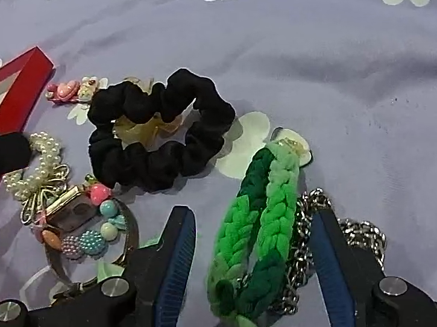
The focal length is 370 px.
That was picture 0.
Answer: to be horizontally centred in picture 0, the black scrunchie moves right.
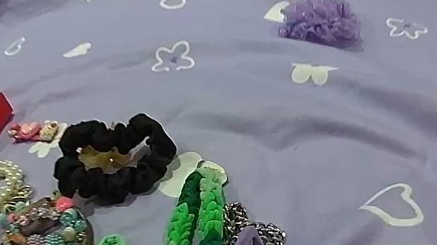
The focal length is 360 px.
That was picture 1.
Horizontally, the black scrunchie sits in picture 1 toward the left.
